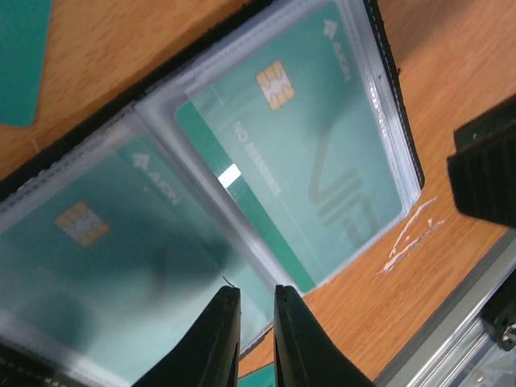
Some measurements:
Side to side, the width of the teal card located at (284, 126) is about 5 centimetres.
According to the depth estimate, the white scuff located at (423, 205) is 16 centimetres from the camera.
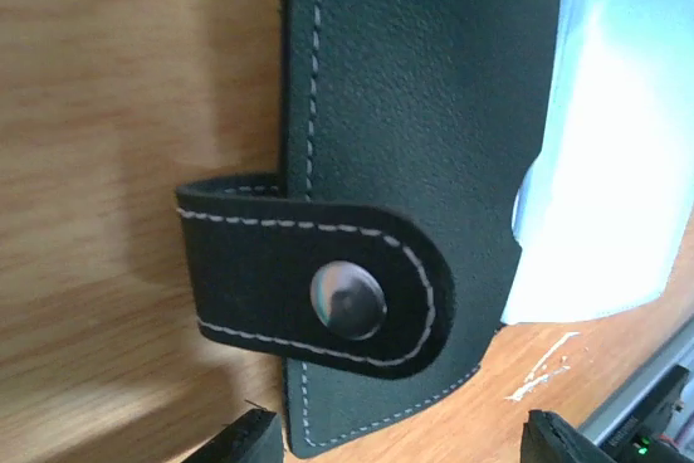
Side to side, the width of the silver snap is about 1 centimetre.
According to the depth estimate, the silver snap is 6 centimetres from the camera.
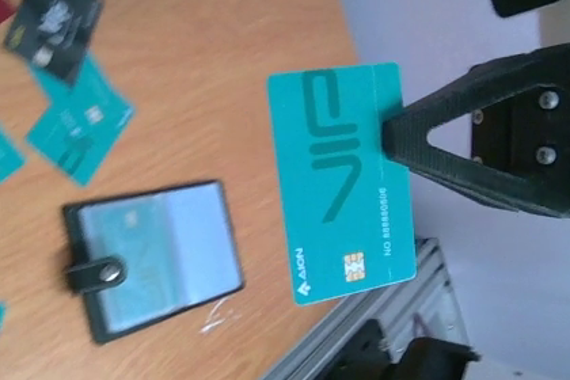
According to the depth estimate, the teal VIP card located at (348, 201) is 20 centimetres from the camera.
